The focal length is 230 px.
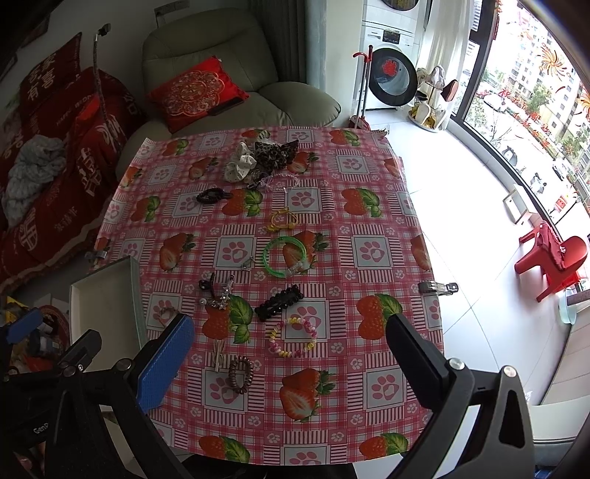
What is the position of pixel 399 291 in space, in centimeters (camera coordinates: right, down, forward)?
(19.5, 7.0, 36.4)

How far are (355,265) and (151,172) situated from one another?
590 mm

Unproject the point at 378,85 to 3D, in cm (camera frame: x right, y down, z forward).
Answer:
(69.3, -129.2, 131.0)

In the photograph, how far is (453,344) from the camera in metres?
0.843

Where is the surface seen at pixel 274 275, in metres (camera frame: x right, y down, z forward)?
(-0.024, 0.040, 0.385)

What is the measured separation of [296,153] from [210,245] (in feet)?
1.036

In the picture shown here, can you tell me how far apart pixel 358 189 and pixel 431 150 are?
1.606 metres

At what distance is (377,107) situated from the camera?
5.525ft

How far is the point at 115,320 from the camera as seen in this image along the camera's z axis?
1.104 ft

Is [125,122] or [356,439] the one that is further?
[125,122]

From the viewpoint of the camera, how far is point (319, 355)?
32.0cm

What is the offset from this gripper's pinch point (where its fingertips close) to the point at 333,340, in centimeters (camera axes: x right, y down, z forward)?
(6.8, 10.2, 20.1)

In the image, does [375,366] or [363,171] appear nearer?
[375,366]

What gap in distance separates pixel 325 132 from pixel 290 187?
253 mm

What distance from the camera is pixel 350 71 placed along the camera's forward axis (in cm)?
101.6

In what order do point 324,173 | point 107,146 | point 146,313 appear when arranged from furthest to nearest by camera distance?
point 107,146, point 324,173, point 146,313

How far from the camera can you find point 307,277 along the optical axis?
383 mm

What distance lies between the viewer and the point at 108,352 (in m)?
0.305

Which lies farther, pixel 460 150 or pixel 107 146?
pixel 460 150

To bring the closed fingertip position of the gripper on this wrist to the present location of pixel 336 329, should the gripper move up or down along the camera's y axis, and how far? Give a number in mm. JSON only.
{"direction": "down", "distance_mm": 87}

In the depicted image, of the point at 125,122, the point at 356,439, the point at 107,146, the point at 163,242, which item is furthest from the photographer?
the point at 125,122

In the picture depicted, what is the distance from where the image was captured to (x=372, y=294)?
1.191 ft

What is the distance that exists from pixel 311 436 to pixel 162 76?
152.8 centimetres

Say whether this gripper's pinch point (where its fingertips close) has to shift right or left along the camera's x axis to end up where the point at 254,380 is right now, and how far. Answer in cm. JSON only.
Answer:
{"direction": "left", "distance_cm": 5.3}

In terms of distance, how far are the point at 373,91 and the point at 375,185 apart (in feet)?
4.788

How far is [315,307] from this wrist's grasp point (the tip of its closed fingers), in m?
0.238

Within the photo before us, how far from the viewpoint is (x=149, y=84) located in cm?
82.0
